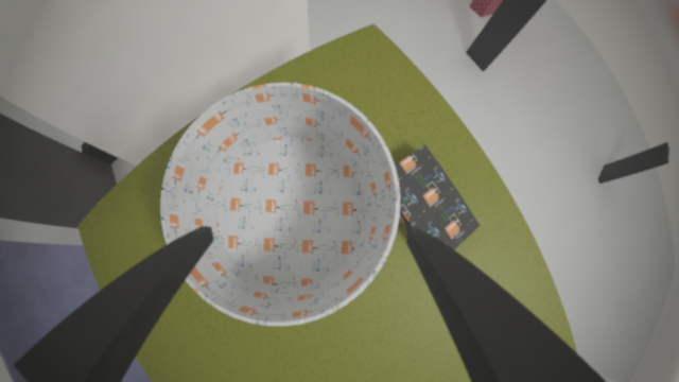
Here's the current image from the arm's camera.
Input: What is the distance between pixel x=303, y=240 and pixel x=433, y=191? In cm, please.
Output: 19.4 cm.
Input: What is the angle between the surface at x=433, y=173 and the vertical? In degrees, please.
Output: 90 degrees.
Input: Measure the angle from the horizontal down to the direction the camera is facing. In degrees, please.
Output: 79 degrees.
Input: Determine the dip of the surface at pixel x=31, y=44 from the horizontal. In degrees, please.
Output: 90 degrees.
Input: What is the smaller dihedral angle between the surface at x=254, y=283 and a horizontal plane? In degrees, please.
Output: 81 degrees.
